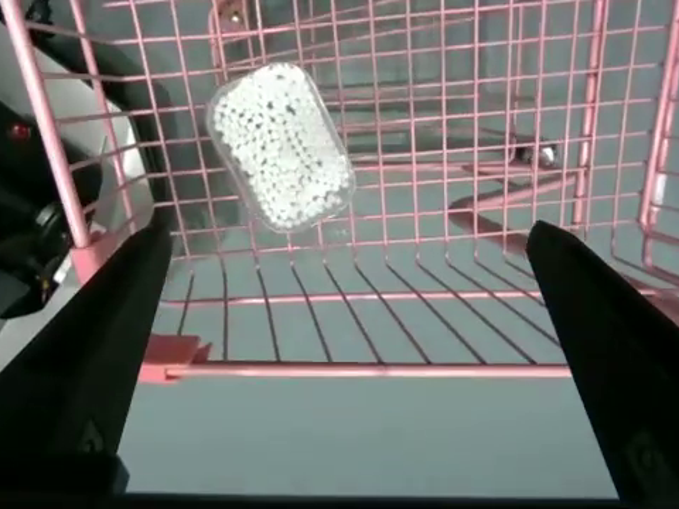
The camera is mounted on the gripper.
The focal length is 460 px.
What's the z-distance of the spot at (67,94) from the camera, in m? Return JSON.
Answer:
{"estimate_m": 0.652}
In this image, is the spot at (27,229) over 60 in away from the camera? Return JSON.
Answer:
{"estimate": false}
